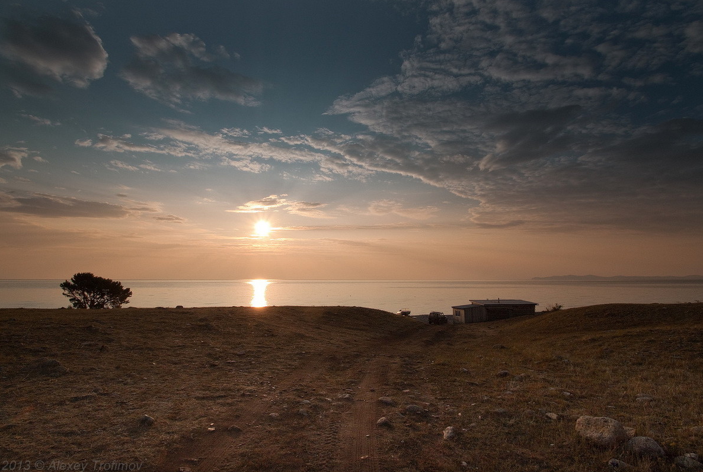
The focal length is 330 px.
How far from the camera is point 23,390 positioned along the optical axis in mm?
11454

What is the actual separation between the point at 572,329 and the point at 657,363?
53.4ft

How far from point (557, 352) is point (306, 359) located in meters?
16.9

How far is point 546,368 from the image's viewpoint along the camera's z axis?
18.0 m

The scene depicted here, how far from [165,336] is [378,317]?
2989 centimetres

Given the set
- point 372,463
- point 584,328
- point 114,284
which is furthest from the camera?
point 114,284

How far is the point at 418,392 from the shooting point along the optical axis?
44.7ft

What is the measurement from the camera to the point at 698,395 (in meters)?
12.0

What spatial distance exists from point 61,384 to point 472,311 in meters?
55.0

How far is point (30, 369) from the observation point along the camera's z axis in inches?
537

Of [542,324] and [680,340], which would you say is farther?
[542,324]

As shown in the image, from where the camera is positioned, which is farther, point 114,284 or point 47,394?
point 114,284

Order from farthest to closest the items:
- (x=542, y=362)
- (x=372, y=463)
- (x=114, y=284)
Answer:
(x=114, y=284) → (x=542, y=362) → (x=372, y=463)

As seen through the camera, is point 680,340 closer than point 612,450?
No

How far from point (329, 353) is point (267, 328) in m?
8.70

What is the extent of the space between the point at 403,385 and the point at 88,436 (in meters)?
11.2

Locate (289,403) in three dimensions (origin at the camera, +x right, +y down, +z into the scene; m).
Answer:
(-2.20, 6.01, 11.61)

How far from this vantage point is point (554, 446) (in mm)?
8317

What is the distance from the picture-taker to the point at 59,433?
838 centimetres

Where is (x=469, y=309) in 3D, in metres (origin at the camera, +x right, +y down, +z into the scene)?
(20.40, 12.90, 56.45)

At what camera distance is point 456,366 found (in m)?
19.1

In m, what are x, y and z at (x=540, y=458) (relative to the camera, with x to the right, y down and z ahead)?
(4.53, 5.36, 7.80)

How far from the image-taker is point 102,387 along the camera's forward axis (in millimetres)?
12324
